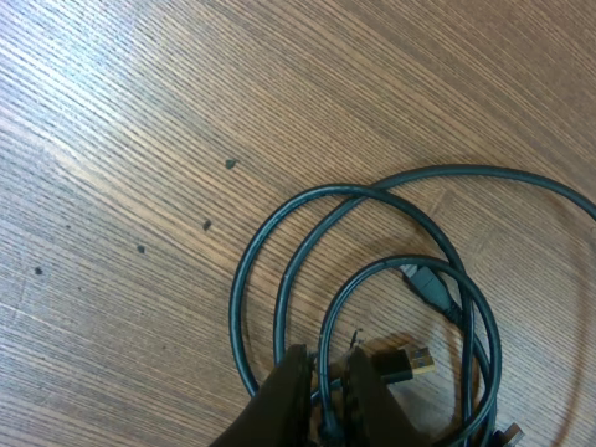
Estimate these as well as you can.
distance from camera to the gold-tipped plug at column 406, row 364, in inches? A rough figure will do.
about 8 in
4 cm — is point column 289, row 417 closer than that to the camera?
no
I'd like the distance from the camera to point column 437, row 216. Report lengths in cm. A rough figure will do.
about 21 cm
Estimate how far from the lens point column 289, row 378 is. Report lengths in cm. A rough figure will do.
about 8 cm
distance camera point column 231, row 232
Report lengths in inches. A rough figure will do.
about 8 in
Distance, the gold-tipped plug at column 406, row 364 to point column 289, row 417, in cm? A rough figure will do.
about 15 cm
